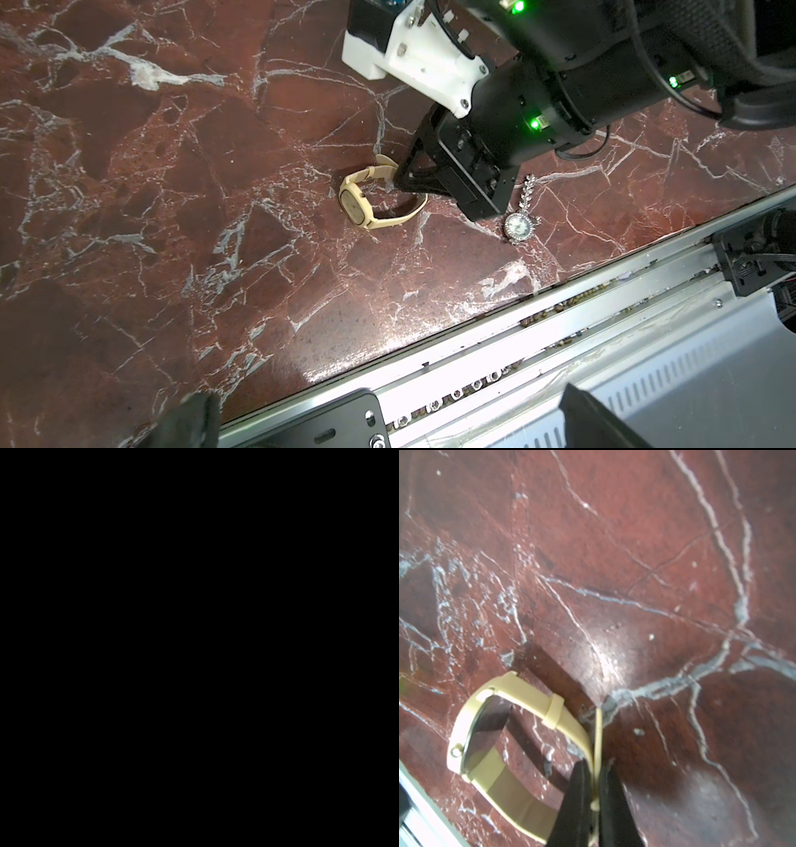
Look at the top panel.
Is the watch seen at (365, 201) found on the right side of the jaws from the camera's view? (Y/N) N
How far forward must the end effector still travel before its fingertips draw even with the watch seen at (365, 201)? I'd say 0.196 m.
